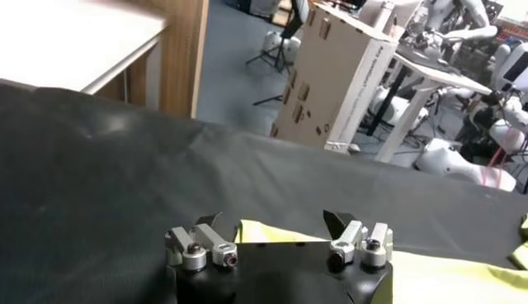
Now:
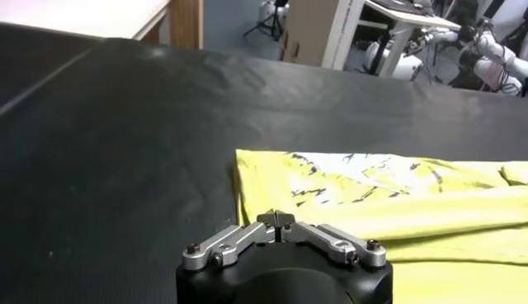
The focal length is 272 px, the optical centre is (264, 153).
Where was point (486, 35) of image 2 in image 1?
[512, 101]
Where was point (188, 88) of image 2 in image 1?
[154, 212]
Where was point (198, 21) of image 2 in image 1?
[197, 56]
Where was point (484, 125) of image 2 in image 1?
out of view
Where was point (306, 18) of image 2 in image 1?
[321, 61]
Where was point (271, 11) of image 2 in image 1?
[277, 43]
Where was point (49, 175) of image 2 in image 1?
out of view
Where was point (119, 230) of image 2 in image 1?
out of view
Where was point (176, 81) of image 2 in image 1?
[134, 190]
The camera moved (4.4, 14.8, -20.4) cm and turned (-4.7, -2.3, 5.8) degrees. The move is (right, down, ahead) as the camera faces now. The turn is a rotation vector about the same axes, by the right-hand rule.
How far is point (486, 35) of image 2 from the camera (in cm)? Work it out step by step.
Same point in image 1: (512, 101)
Lens distortion: small
Without the rotation = (512, 101) rotated by (4.7, 2.3, -5.8) degrees = (531, 48)
Parallax in x = 531 - 486 = 45 px
Pixels from centre = 531 - 264 = 267 px
Depth = (focal length · move right - pixels from centre · move ahead) / parallax = (272 · 4.4 - 267 · (-20.4)) / 45 = (1196.8 - (-5446.8)) / 45 = 6643.6 / 45 = 147.6 cm
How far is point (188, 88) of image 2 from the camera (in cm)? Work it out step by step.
Same point in image 1: (154, 212)
Lens distortion: small
Without the rotation = (154, 212) rotated by (4.7, 2.3, -5.8) degrees = (173, 198)
Parallax in y = 198 - 88 = 110 px
Pixels from centre = 198 - 153 = 45 px
Depth = (focal length · move down - pixels from centre · move ahead) / parallax = (272 · 14.8 - 45 · (-20.4)) / 110 = (4025.6 - (-918)) / 110 = 4943.6 / 110 = 44.9 cm
